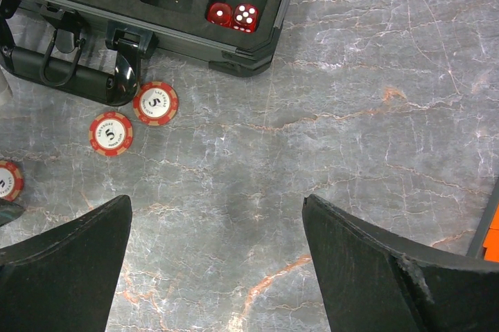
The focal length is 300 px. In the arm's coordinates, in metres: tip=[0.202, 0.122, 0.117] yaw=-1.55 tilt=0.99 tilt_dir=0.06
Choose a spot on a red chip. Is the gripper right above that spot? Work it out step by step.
Red chip: at (156, 98)
Where the gripper would land: (224, 198)
Gap right in the image ≈ -0.059 m
Gap up in the image ≈ 0.088 m
Image right, in the arm's axes = (cos(yaw), sin(yaw)) = (cos(-1.55), sin(-1.55)) = (0.021, -1.000)
Image up, in the arm's axes = (-sin(yaw), cos(yaw)) = (1.000, 0.021)
Move = gap right × image right + gap up × image up = -0.059 × (0.021, -1.000) + 0.088 × (1.000, 0.021) = (0.087, 0.061) m
Goal = tip + move = (0.202, 0.122) + (0.087, 0.061) = (0.289, 0.183) m
Distance to move = √(0.087² + 0.061²) = 0.106 m
Lined up (within 0.02 m)? 0.106 ≥ 0.02, so no
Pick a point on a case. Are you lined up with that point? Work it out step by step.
Case: at (142, 25)
Where the gripper would land: (224, 198)
Gap right in the image ≈ -0.057 m
Gap up in the image ≈ 0.126 m
Image right, in the arm's axes = (cos(yaw), sin(yaw)) = (cos(-1.55), sin(-1.55)) = (0.021, -1.000)
Image up, in the arm's axes = (-sin(yaw), cos(yaw)) = (1.000, 0.021)
Move = gap right × image right + gap up × image up = -0.057 × (0.021, -1.000) + 0.126 × (1.000, 0.021) = (0.125, 0.060) m
Goal = tip + move = (0.202, 0.122) + (0.125, 0.060) = (0.327, 0.182) m
Distance to move = √(0.125² + 0.060²) = 0.139 m
Lined up (within 0.02 m)? 0.139 ≥ 0.02, so no
